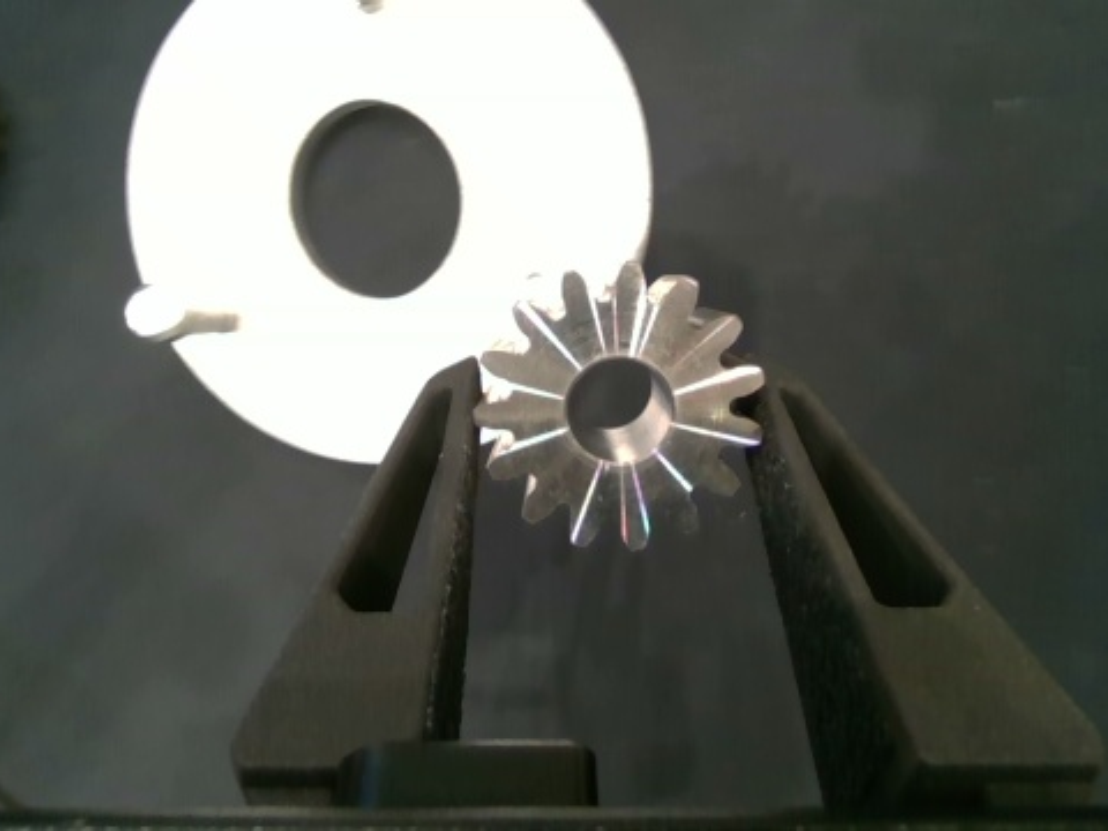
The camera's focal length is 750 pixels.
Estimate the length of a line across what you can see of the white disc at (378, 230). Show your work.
Actual span: about 13.9 cm
Edge pixels: (132, 230), (645, 230)
Apparent span = 645 - 132 = 513 px
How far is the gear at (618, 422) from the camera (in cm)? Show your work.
Actual span: about 3.8 cm
Edge pixels: (614, 517), (625, 268)
Apparent span = sqrt((625 - 614)^2 + (517 - 268)^2) = 249 px
Depth = focal length * actual span / apparent span = 750 * 3.8 / 249 = 11.4 cm
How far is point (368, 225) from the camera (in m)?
0.201
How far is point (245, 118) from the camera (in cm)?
19.6
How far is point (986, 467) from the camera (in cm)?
18.7
